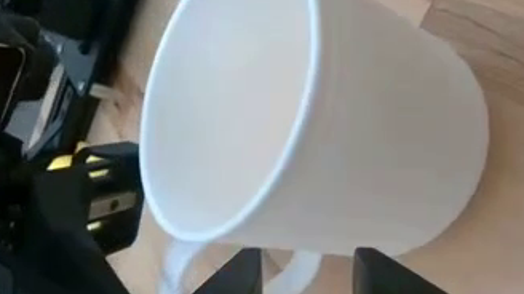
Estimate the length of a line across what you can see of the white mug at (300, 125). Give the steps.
Physical size ≈ 11.4 cm
Endpoints: (141, 125), (486, 125)
Size in the image = 486 − 141 = 345 px
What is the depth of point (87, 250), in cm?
18.7
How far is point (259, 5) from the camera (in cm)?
15.3
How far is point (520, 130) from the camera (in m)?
0.17
